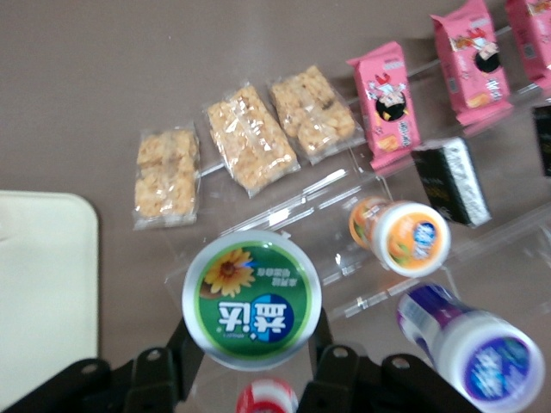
Prompt: Where in the image do you see the blue-lidded bottle, and how far from the camera (in millimeters)?
Response: [470, 345], 191 mm

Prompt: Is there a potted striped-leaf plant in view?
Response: no

